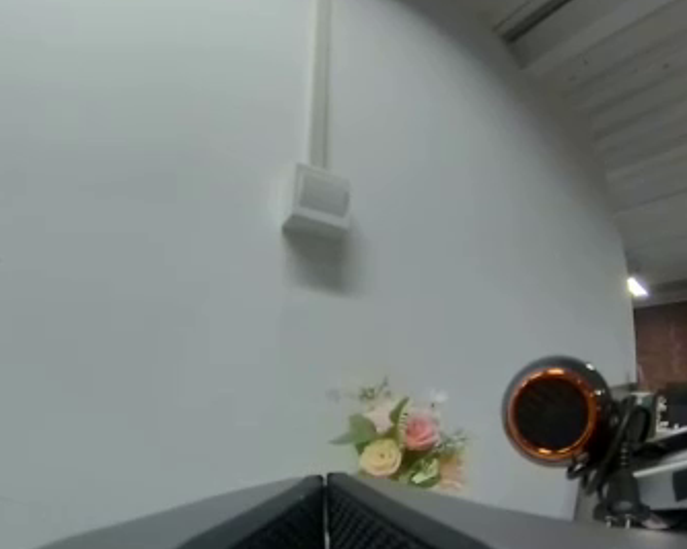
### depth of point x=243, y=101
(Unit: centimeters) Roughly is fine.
Close to 44 cm.

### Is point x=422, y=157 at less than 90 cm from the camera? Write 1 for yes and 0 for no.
1

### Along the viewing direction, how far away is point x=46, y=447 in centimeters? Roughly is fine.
About 20 cm.

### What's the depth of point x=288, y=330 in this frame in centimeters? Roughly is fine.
38 cm.

